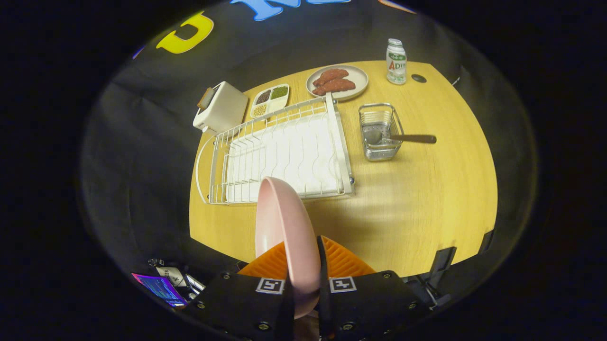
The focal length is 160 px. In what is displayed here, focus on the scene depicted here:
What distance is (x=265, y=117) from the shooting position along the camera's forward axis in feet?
1.27

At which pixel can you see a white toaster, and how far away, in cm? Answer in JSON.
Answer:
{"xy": [220, 108], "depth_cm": 41.6}

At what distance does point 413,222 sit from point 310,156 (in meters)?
0.29

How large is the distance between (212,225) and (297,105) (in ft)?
1.77

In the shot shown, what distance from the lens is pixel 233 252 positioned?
402 millimetres

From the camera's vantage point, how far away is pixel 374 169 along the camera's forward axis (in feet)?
1.03

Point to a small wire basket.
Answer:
(379,132)

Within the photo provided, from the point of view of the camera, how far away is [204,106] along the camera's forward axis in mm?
399

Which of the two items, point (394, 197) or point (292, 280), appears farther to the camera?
point (394, 197)

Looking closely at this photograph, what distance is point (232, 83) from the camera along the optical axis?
54.5 cm

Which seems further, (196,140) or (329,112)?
(196,140)

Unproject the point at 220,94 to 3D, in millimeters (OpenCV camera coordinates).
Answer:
(-307, -328, 407)

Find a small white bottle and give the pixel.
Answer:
[396, 61]

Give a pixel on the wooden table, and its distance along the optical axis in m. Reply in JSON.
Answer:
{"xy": [427, 208], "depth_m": 0.243}

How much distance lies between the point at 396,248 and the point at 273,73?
0.81m

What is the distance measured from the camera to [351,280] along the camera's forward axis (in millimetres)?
63

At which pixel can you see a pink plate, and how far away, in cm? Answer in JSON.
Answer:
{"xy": [284, 222], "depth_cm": 10.1}

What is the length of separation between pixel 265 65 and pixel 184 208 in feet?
3.12

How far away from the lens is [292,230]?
0.322 feet

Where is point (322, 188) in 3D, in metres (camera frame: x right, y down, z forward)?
(0.031, 0.029, 0.339)

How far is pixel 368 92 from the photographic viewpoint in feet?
1.24

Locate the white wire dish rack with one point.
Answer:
(280, 151)

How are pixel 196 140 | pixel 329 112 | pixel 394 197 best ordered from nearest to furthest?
pixel 329 112 < pixel 394 197 < pixel 196 140
